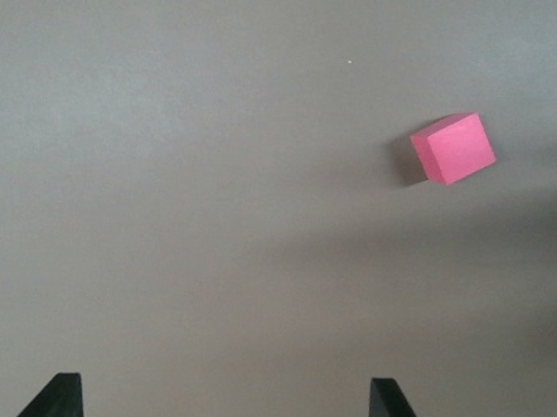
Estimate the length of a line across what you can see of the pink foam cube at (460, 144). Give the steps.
Real size: about 7.2 cm
Opposite edges: (422, 162), (485, 134)
Size in the image = sqrt((485 - 422)^2 + (162 - 134)^2) = 69 px
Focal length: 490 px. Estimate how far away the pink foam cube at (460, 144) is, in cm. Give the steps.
Depth = focal length * real size / size in the image = 490 * 7.2 / 69 = 51.1 cm
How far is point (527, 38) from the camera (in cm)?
56.4
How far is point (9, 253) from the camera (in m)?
0.62
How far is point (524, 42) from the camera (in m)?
0.56
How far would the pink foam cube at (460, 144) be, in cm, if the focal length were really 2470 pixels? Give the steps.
Depth = focal length * real size / size in the image = 2470 * 7.2 / 69 = 257.7 cm
